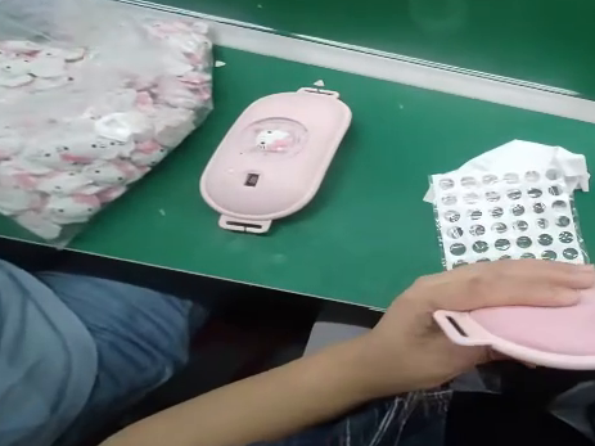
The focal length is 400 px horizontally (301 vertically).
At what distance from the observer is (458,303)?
0.585ft

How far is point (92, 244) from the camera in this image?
0.446 meters

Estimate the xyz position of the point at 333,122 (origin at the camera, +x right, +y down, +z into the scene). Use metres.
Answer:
(0.030, -0.122, 0.398)

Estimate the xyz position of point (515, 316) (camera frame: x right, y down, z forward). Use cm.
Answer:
(8.7, 5.6, 15.7)

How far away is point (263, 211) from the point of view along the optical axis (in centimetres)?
38.6

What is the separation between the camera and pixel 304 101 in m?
0.418

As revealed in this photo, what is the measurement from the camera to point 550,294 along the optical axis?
0.154 metres

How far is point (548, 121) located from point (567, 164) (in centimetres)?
9.7

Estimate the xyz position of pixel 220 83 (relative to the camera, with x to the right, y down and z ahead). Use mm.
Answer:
(-69, -185, 486)

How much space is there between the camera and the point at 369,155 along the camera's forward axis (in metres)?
0.401

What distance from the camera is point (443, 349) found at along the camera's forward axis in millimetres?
191

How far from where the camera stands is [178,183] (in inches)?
17.78

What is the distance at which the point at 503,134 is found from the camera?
0.371 m
